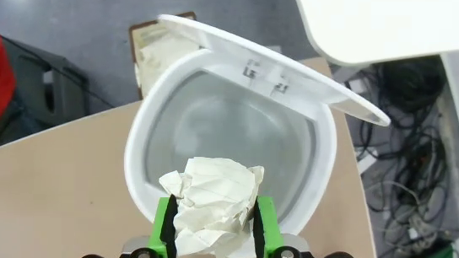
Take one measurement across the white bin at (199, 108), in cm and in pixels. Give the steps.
True size ≈ 13.3 cm
Opposite edges: (139, 112), (332, 162)
Size in pixels = √((332 - 139)² + (162 - 112)²) = 199 px
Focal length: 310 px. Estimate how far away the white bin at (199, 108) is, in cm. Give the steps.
Depth = focal length · true size / size in pixels = 310 · 13.3 / 199 = 20.7 cm
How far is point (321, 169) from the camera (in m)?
0.198
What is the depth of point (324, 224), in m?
0.320
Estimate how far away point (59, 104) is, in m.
0.921
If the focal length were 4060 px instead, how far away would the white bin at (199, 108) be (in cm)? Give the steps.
Depth = focal length · true size / size in pixels = 4060 · 13.3 / 199 = 271.3 cm
